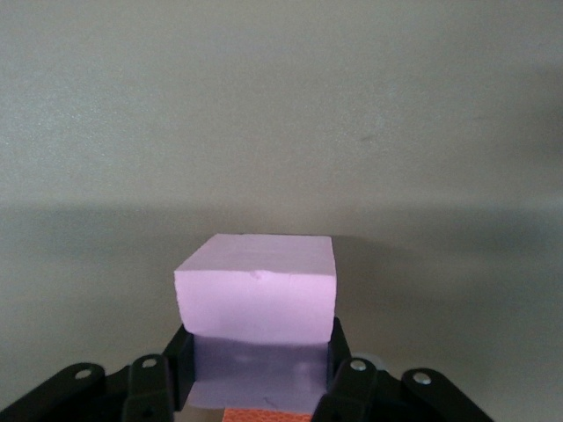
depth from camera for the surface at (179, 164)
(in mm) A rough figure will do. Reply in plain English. The camera is separated from the surface at (179, 164) by 198 millimeters.
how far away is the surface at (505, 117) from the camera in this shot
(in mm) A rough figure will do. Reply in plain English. In this image, the depth of the surface at (505, 117) is roughly 200 millimeters.
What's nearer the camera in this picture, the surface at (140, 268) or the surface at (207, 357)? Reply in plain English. From the camera's viewpoint, the closer of the surface at (140, 268) and the surface at (207, 357) is the surface at (207, 357).
